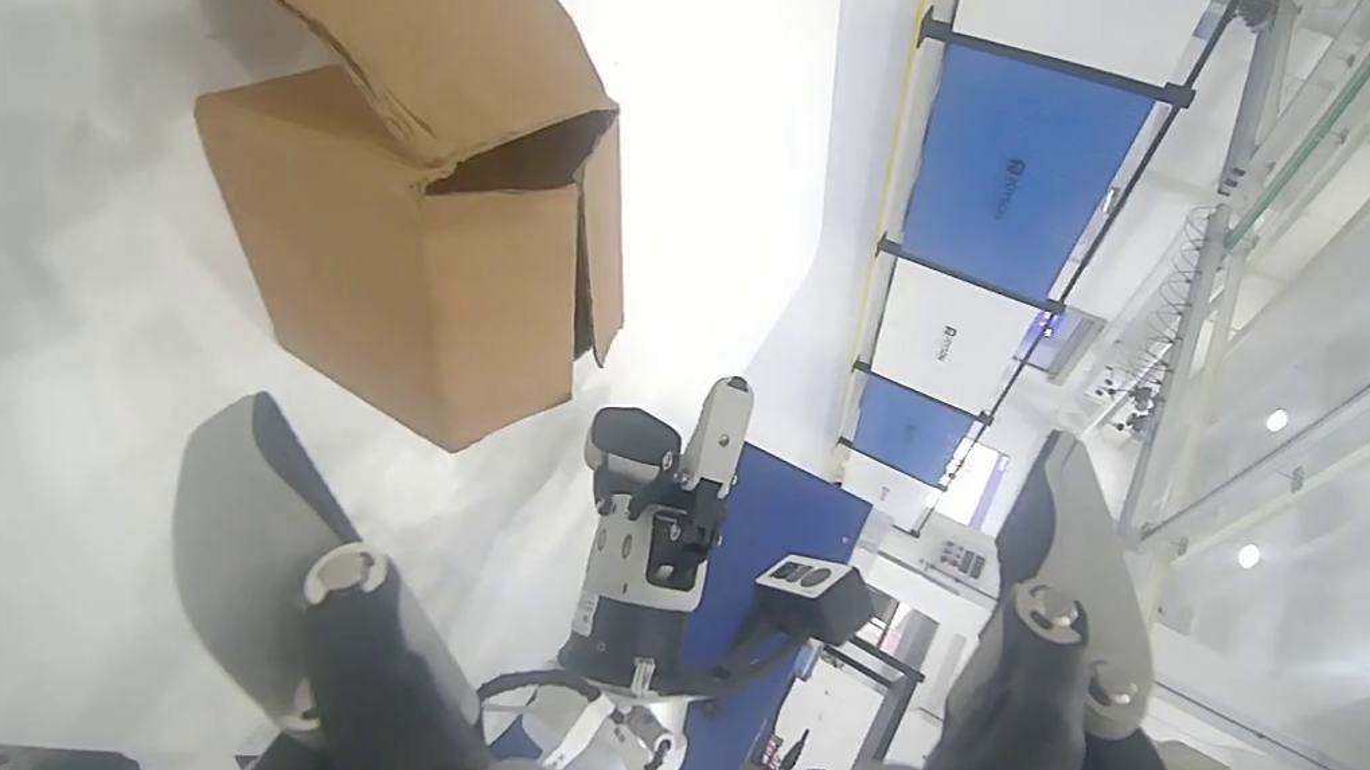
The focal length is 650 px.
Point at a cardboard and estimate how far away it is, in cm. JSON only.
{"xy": [424, 196], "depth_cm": 13.9}
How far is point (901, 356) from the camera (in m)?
4.71
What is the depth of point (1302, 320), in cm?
507.1
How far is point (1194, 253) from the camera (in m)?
5.70
